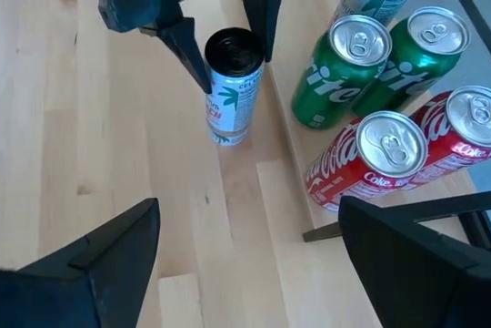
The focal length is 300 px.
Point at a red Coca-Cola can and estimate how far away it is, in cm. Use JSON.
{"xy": [374, 158], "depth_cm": 22.2}
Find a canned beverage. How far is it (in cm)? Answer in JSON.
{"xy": [234, 48], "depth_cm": 26.7}
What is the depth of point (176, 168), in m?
0.39
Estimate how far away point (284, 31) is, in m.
0.41
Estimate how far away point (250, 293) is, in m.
0.34
